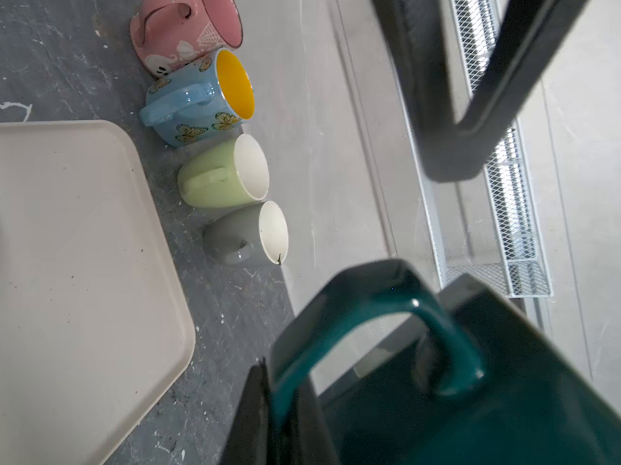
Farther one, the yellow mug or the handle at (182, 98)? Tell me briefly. That's the yellow mug.
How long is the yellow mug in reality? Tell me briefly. About 4.7 inches, I think.
